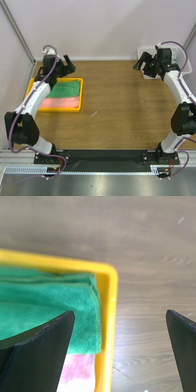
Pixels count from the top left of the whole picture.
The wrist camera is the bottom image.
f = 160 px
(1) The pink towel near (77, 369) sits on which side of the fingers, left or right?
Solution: left
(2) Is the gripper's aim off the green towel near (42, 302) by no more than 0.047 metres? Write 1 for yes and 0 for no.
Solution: 0
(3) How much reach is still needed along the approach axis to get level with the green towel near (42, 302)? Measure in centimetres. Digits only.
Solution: 4.2
